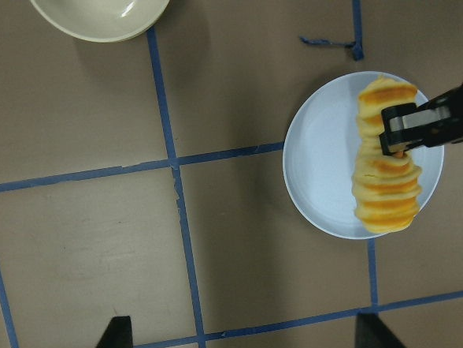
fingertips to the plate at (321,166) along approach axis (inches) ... 12.1
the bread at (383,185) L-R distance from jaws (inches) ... right by 6.0
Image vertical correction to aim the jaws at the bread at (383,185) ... up
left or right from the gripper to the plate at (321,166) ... right
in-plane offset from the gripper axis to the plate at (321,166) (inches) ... right by 4.8, up by 2.1
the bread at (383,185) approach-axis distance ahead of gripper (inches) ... 8.0
